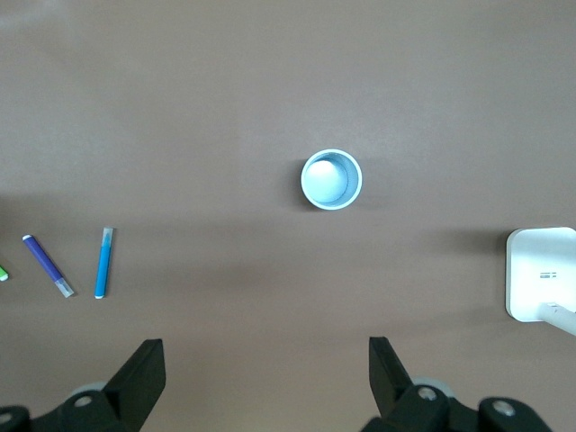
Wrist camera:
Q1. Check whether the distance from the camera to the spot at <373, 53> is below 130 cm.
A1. yes

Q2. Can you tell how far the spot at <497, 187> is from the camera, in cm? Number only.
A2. 61

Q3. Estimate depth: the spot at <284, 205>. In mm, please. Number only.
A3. 616

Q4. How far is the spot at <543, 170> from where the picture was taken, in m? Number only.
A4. 0.60

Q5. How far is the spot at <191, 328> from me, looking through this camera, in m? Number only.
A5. 0.64

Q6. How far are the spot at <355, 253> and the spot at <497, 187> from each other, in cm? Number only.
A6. 27

